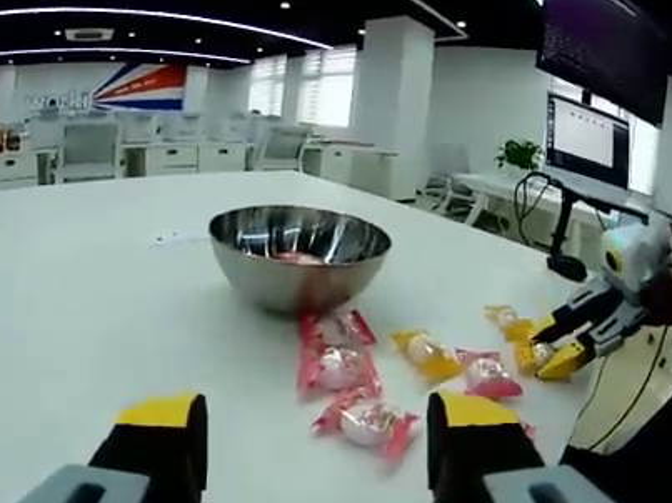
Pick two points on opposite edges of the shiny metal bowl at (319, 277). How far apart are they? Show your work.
True size: about 15.7 cm
Opposite edges: (217, 259), (382, 259)
Size in pixels = 382 - 217 = 165 px
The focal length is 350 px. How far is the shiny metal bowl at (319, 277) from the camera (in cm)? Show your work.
Depth = focal length * true size / size in pixels = 350 * 15.7 / 165 = 33.3 cm
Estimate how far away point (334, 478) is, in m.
0.185
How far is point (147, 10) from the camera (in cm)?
381.5
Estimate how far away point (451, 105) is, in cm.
479.2
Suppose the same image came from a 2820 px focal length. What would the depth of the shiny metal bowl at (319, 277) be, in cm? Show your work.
Depth = focal length * true size / size in pixels = 2820 * 15.7 / 165 = 268.3 cm
